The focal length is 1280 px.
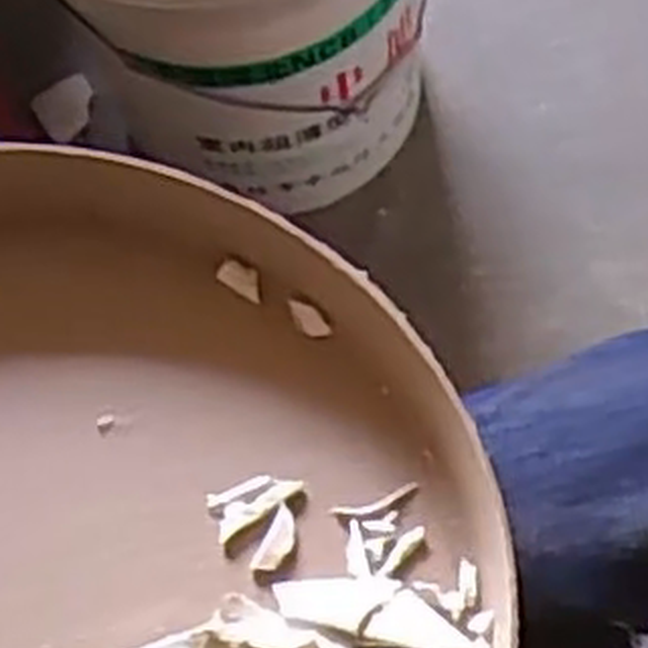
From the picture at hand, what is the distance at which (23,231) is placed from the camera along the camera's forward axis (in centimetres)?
45.6

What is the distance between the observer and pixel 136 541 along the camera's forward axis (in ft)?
1.337

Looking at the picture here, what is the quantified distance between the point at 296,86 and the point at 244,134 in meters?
0.067

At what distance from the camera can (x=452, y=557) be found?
40.8 centimetres

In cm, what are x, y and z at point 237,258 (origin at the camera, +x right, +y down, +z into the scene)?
(-3.1, -2.4, 45.9)

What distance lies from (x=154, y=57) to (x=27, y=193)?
16.53 inches

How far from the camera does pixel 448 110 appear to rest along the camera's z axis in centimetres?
104.4

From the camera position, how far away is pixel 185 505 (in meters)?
0.414

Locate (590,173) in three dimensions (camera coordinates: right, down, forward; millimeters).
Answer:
(217, -123, 1031)

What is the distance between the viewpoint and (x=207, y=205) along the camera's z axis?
44.4cm

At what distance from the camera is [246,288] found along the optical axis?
455 mm

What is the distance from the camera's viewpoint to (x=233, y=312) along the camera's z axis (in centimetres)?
45.3

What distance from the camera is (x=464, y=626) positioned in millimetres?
395

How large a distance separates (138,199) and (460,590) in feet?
0.563

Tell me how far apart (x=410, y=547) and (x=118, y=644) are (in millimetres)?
93

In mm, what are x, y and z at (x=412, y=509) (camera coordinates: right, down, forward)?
(28, 59, 416)

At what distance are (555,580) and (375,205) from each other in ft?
2.166
